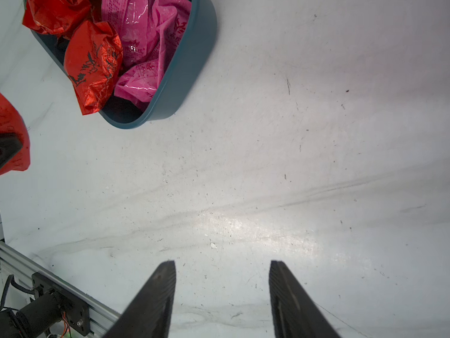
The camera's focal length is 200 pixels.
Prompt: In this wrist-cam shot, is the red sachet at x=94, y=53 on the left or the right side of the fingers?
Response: left

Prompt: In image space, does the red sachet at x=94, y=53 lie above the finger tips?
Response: yes

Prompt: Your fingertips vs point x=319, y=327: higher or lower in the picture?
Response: higher

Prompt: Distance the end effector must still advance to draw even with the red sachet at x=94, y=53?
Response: 0.152 meters

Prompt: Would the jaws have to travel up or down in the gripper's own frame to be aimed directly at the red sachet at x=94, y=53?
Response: up

